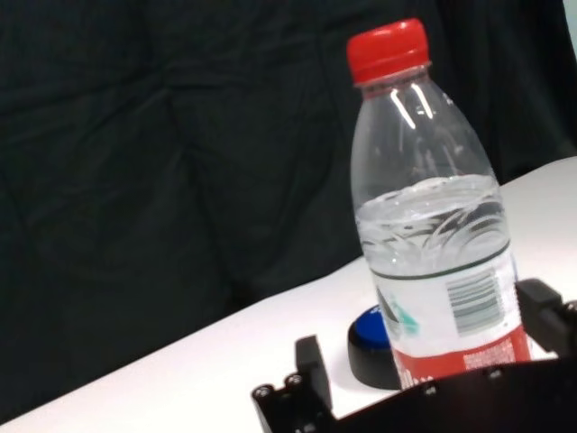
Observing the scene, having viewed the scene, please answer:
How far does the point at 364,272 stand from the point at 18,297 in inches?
13.69

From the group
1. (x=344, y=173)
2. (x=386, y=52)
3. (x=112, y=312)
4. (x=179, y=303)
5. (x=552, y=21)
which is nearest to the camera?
(x=386, y=52)

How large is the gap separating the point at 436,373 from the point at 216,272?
398 millimetres

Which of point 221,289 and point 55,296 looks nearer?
point 55,296

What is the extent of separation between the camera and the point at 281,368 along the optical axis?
45.5 centimetres

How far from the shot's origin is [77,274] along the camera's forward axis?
514mm

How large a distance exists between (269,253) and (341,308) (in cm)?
12.0

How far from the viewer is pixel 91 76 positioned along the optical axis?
496 millimetres

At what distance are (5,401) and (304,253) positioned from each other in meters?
0.329

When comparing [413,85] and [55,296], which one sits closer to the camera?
[413,85]

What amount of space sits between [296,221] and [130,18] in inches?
10.49

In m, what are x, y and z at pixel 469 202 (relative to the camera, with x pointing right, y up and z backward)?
(0.069, 0.010, -0.217)

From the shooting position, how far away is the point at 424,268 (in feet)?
0.730

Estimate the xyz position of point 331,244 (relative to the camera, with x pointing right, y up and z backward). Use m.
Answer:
(0.043, -0.021, -0.637)

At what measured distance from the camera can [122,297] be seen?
0.542 metres

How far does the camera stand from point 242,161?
0.583 metres

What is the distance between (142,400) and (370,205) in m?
0.338

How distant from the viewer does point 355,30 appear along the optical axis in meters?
0.610

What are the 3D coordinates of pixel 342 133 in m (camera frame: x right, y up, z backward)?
(0.054, 0.107, -0.624)

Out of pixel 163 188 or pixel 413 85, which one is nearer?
pixel 413 85

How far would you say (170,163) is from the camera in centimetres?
55.5

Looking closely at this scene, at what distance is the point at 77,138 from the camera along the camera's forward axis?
494mm

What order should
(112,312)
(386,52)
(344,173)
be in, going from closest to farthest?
(386,52), (112,312), (344,173)
